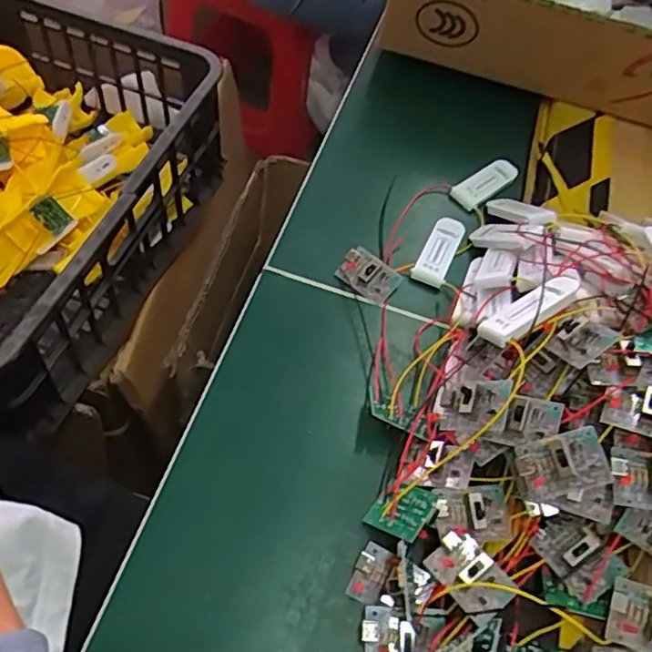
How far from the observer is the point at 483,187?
436 millimetres

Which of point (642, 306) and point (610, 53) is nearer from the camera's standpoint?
point (642, 306)

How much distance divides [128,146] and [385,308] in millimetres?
445

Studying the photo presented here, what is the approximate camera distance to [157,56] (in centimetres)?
64.9

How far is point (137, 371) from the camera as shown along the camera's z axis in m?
0.60

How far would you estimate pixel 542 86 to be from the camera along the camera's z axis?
18.38 inches

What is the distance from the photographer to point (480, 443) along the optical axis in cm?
30.2

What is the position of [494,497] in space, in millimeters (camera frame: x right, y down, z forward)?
(80, 81, 298)

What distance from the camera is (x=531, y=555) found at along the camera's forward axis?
0.946 ft

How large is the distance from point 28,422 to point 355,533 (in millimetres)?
341

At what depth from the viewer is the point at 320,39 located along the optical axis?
116.6cm

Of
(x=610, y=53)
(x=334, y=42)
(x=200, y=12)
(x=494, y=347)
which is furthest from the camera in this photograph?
(x=200, y=12)

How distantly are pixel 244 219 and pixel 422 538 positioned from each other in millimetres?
502

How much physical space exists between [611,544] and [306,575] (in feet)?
0.46

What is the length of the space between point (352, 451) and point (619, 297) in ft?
0.52

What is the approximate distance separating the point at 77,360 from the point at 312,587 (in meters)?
0.36

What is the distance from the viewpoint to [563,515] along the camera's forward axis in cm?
29.0

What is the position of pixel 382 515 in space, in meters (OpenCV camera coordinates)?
(0.027, 0.091, 0.302)

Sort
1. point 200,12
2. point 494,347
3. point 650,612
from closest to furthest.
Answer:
point 650,612, point 494,347, point 200,12

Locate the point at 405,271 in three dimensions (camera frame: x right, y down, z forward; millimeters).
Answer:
(50, -34, 399)

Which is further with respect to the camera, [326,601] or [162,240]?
[162,240]

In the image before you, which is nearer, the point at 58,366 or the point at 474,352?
the point at 474,352

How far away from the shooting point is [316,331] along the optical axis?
14.95 inches
